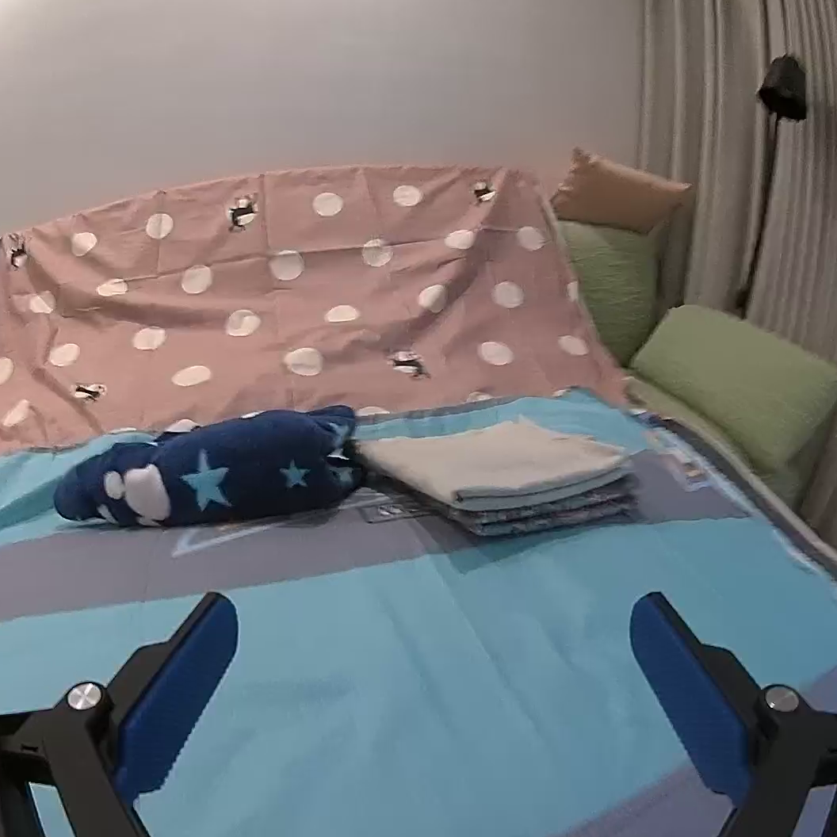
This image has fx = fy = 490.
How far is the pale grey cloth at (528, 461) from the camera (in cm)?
53.0
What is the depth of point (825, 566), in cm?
52.0
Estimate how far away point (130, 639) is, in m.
0.291
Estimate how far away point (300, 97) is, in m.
0.951
